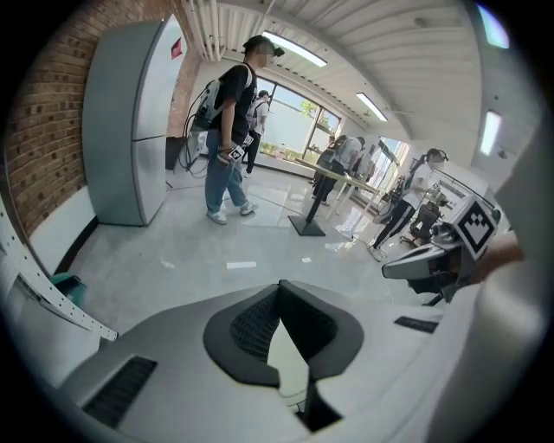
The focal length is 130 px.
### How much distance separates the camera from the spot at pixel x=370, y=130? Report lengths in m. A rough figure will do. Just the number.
3.9

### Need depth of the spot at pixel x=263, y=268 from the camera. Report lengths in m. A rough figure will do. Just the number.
0.9

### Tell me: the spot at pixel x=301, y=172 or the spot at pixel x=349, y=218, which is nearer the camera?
spot at pixel x=349, y=218

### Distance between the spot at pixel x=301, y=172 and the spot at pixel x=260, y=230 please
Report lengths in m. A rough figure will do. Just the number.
3.7

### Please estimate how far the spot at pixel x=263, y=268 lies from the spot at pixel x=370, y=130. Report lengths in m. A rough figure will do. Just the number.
6.1

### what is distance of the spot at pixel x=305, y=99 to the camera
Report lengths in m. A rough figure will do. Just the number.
3.1

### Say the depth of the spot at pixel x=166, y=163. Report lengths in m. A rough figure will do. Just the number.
1.8

